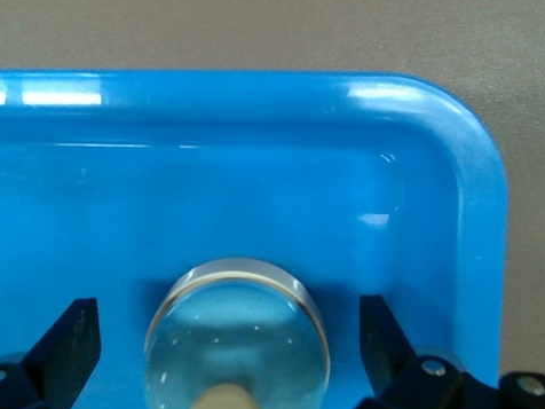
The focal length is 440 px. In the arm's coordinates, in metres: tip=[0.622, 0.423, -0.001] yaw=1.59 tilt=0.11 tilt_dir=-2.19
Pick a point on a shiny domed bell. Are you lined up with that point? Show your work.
Shiny domed bell: at (236, 347)
Where the gripper would land: (228, 304)
Error right in the image: about 0.007 m
Error up in the image: about 0.001 m
Image right, in the arm's axes = (cos(yaw), sin(yaw)) = (cos(1.59), sin(1.59)) = (-0.019, 1.000)
Image up, in the arm's axes = (-sin(yaw), cos(yaw)) = (-1.000, -0.019)
Move = error right * image right + error up * image up = 0.007 * (-0.019, 1.000) + 0.001 * (-1.000, -0.019) = (-0.001, 0.007) m
Goal = tip + move = (0.622, 0.423) + (-0.001, 0.007) = (0.621, 0.430) m
Length of the move = sqrt((-0.001)^2 + 0.007^2) = 0.007 m
Lined up (within 0.02 m)? 0.007 < 0.02, so yes
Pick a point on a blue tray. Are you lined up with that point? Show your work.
Blue tray: at (479, 186)
Where the gripper would land: (228, 304)
Error right in the image: about 0.077 m
Error up in the image: about 0.048 m
Image right, in the arm's axes = (cos(yaw), sin(yaw)) = (cos(1.59), sin(1.59)) = (-0.019, 1.000)
Image up, in the arm's axes = (-sin(yaw), cos(yaw)) = (-1.000, -0.019)
Move = error right * image right + error up * image up = 0.077 * (-0.019, 1.000) + 0.048 * (-1.000, -0.019) = (-0.049, 0.076) m
Goal = tip + move = (0.622, 0.423) + (-0.049, 0.076) = (0.573, 0.499) m
Length of the move = sqrt((-0.049)^2 + 0.076^2) = 0.090 m
Lined up (within 0.02 m)? 0.090 >= 0.02, so no
